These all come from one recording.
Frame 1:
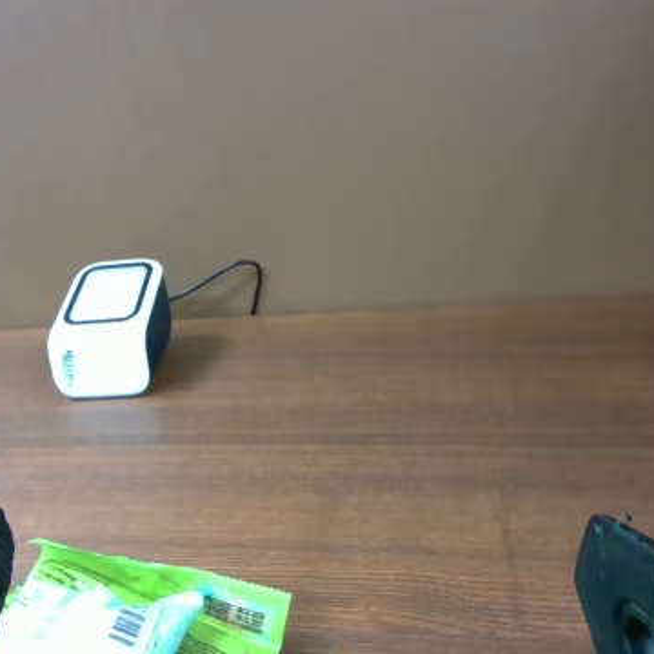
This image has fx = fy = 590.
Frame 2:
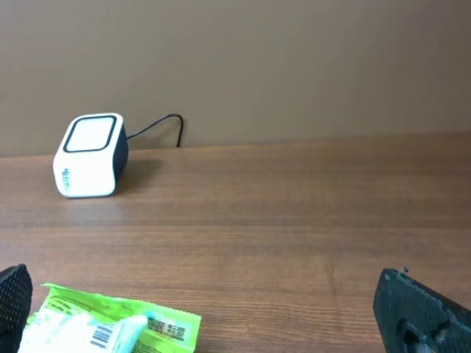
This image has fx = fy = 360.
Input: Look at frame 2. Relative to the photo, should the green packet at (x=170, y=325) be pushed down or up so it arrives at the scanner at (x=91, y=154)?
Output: Up
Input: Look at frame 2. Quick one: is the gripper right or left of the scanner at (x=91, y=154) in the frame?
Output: Right
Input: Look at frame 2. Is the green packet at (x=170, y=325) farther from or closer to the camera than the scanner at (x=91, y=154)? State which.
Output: Closer
